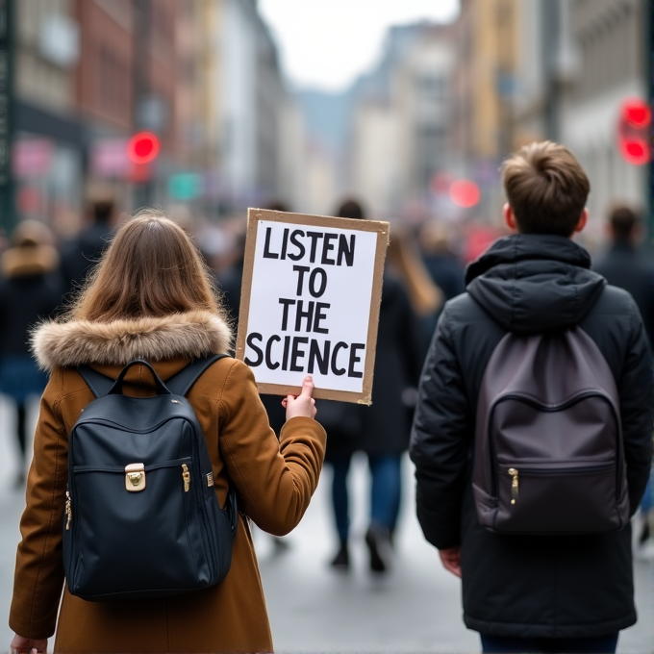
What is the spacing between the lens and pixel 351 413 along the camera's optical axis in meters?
7.23

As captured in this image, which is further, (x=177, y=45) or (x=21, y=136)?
(x=177, y=45)

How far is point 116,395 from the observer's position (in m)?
3.04

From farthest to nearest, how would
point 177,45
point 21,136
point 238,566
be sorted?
point 177,45 → point 21,136 → point 238,566

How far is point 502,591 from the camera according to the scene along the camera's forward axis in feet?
11.8

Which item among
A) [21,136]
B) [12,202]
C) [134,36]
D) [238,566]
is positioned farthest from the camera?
[134,36]

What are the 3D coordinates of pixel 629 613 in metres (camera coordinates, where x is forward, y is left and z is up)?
(3.64, -0.83, -0.79)

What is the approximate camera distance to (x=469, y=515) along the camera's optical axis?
3.71m

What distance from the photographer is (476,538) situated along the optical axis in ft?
12.0

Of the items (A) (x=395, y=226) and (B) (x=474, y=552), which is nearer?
(B) (x=474, y=552)

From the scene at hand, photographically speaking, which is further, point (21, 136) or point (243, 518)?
point (21, 136)

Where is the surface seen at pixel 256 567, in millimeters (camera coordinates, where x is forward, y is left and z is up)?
(3248, 174, -592)

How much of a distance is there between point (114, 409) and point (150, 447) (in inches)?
5.6

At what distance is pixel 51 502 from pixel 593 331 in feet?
4.99

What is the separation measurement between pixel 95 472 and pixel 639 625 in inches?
152

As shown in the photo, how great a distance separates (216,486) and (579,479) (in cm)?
95

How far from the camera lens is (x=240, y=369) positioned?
3.14 meters

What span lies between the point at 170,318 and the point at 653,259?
26.4 ft

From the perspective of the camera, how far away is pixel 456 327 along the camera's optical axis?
146 inches

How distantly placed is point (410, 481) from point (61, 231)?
22.8 meters

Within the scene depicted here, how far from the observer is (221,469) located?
3168 mm

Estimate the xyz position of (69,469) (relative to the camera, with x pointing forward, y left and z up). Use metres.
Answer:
(2.98, 0.58, -0.32)

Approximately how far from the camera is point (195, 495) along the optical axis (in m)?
2.95
